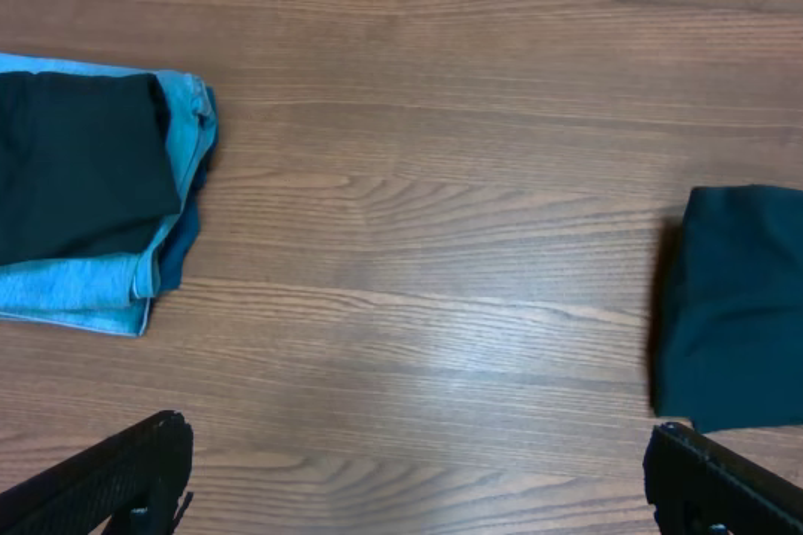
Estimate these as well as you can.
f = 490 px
[request] How far forward of the tool tip is the dark garment at (61,190), along the tool axis?
A: 8.4 inches
B: 12.3 inches
C: 17.9 inches
[reply] B
[request] Say whether the arm needs to shift left or right to align with the dark garment at (61,190).
A: right
B: left
[reply] B
